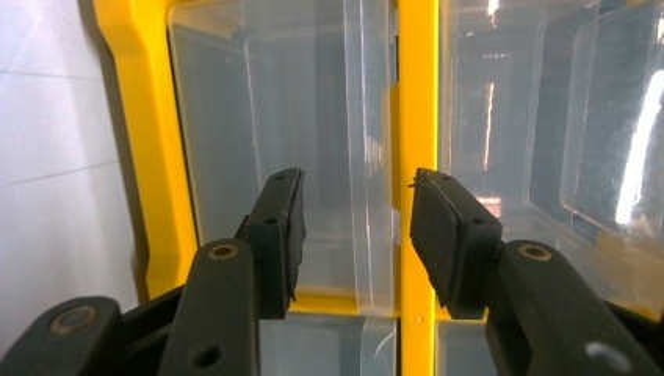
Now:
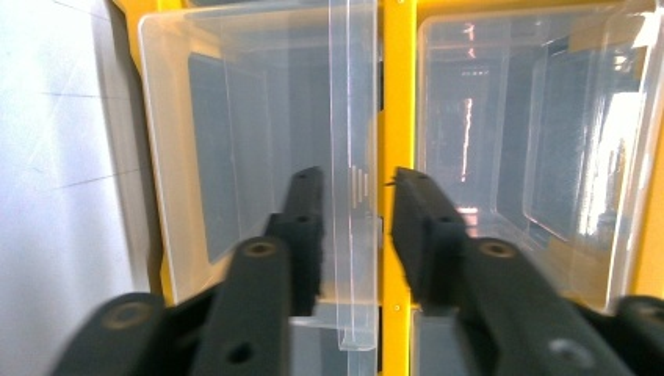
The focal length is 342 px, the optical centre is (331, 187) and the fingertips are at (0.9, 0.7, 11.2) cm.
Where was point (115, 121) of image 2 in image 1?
[83, 105]
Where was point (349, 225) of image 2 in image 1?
[367, 224]
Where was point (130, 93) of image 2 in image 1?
[103, 73]
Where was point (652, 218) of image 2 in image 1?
out of view
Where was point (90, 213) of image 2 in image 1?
[55, 212]
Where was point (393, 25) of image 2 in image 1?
out of view
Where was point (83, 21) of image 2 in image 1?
out of view
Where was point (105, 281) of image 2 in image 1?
[80, 288]
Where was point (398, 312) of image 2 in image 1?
[418, 324]
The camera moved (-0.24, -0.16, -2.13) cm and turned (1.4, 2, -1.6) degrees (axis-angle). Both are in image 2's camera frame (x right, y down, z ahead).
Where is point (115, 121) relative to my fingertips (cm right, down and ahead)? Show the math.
Match in image 1: (83, 105)
Lens distortion: small
Corrected for the turn = (83, 105) rotated by (-1.4, -2, 1.6) degrees = (68, 105)
Disparity in x = 68 - 115 = -47 px
Pixels from centre = 68 - 331 = -263 px
Depth = (focal length * move right - pixels from centre * move ahead) / disparity = (342 * (-0.24) - (-263) * (-2.13)) / (-47) = (-82.08 - 560.19) / (-47) = -642.27 / (-47) = 13.7 cm
Right of the camera ≈ -8.8 cm
Down from the camera ≈ -2.7 cm
Offset = (right, down, depth) - fingertips = (-8.8, -2.7, 13.7) - (0.9, 0.7, 11.2) = (-9.7, -3.4, 2.5) cm
Would closing now pinch that exact spot? no
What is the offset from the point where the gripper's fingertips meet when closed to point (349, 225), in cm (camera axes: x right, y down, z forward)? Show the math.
Match in image 1: (367, 224)
Lens distortion: small
Corrected for the turn = (367, 224) rotated by (-1.4, -2, 1.6) degrees = (354, 233)
Disparity in y = 233 - 225 = 8 px, too small to triangulate
Estimated depth ≈ 9.5 cm
Right of the camera = (x - centre x) * depth / focal length = (349 - 331) * 9.5 / 342 = 0.5 cm
Down from the camera = (y - centre y) * depth / focal length = (225 - 187) * 9.5 / 342 = 1.1 cm
Offset = (right, down, depth) - fingertips = (0.5, 1.1, 9.5) - (0.9, 0.7, 11.2) = (-0.4, 0.4, -1.7) cm
Would closing now pinch that exact spot? yes
